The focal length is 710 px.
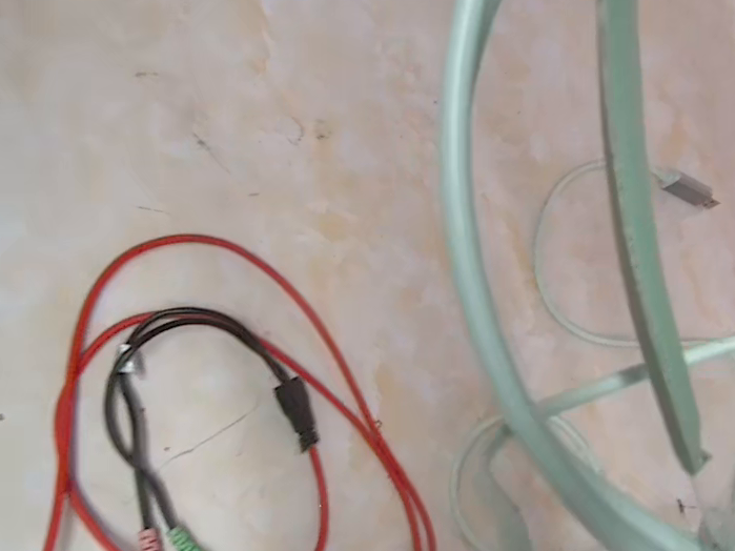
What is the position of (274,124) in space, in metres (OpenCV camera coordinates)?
(-0.041, -0.068, 0.368)

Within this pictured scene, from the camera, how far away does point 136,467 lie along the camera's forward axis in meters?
0.295

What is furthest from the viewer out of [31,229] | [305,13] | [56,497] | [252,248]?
[305,13]

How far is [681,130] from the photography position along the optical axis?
49.4 centimetres

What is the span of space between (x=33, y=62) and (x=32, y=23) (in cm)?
1.7

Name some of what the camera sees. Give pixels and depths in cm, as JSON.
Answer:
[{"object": "short black splitter lead", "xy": [297, 410], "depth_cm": 32.3}]

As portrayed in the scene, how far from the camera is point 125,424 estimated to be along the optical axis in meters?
0.306

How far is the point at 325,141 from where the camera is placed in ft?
1.234

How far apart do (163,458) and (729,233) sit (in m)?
0.406

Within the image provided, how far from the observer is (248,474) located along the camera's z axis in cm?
31.7

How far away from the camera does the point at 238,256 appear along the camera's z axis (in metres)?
0.342

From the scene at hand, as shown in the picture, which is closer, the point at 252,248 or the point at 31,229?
the point at 31,229

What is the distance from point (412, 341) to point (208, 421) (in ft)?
0.345

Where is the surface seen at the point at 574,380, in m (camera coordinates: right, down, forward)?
(0.122, 0.057, 0.397)

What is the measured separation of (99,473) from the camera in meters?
0.297

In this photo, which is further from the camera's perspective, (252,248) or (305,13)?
(305,13)

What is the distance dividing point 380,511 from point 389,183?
158 millimetres

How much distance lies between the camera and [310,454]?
327mm
